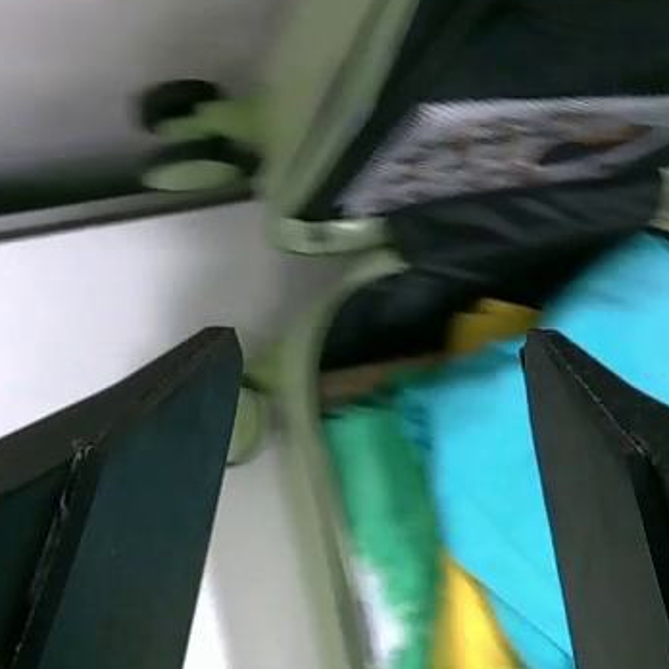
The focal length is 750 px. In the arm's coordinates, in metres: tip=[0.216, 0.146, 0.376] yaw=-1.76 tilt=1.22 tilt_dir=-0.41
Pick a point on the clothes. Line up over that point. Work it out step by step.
Clothes: at (635, 327)
Going straight down, the gripper lands at: (102, 429)
Gap right in the picture: about 0.310 m
Gap up in the picture: about 0.065 m
Picture right, in the arm's axes = (cos(yaw), sin(yaw)) = (cos(-1.76), sin(-1.76)) = (-0.188, -0.982)
Picture up, in the arm's axes = (-sin(yaw), cos(yaw)) = (0.982, -0.188)
Move = gap right * picture right + gap up * picture up = 0.310 * (-0.188, -0.982) + 0.065 * (0.982, -0.188) = (0.006, -0.317) m
Target = tip + move = (0.216, 0.146) + (0.006, -0.317) = (0.222, -0.171) m
Distance to move = sqrt(0.006^2 + (-0.317)^2) = 0.317 m
Lined up before the move (within 0.02 m)? 0.317 >= 0.02, so no
